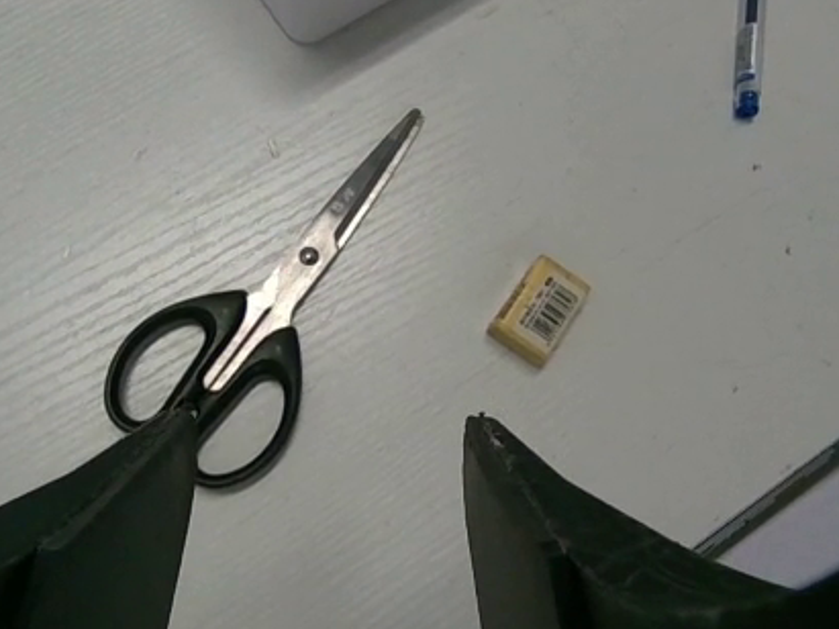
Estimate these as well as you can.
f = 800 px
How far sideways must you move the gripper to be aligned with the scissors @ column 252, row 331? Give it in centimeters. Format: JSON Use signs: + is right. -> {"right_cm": -3.1}
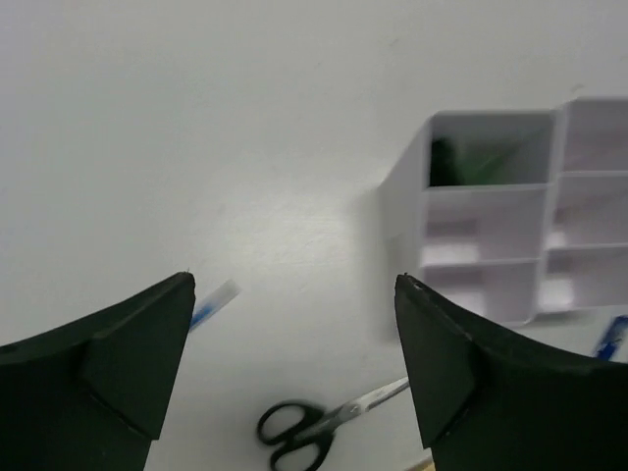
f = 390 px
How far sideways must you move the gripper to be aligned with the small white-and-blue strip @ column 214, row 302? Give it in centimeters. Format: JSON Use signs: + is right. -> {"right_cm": -8.0}
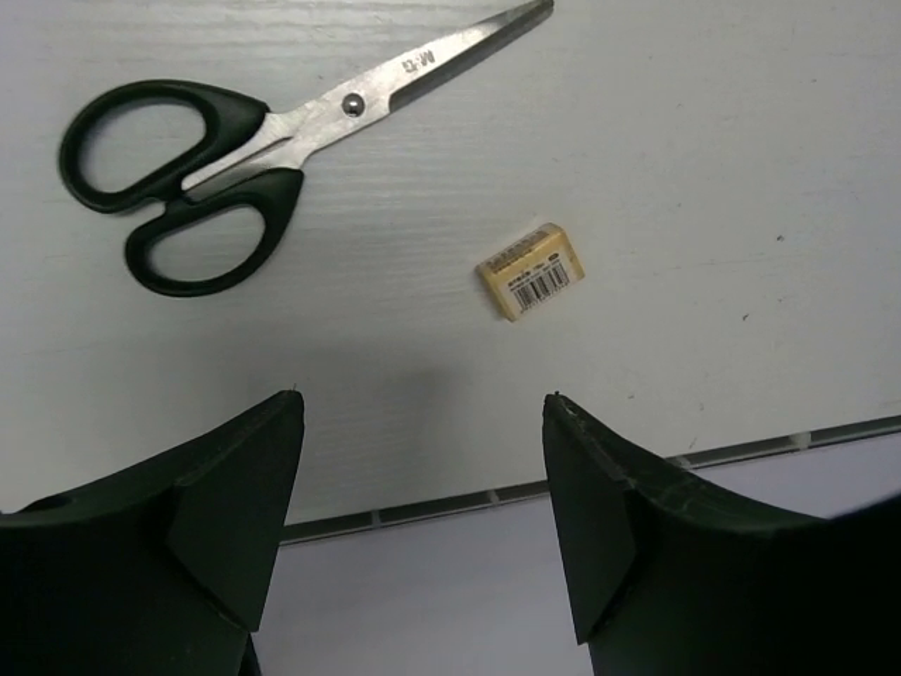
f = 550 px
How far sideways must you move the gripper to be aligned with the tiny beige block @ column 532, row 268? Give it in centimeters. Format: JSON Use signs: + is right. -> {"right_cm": 3.8}
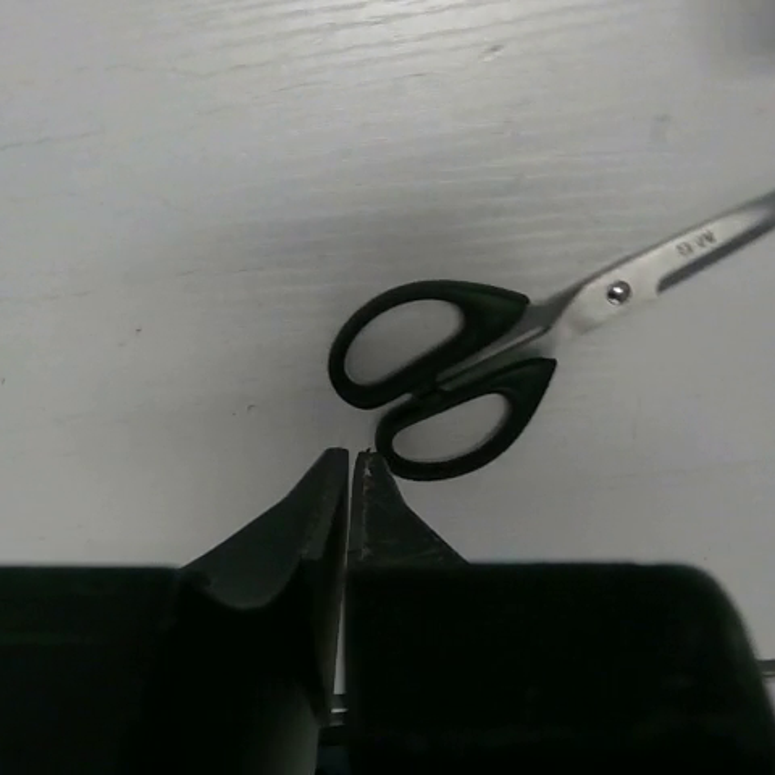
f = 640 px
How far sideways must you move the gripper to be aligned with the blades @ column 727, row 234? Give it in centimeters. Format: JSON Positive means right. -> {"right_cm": 10.5}
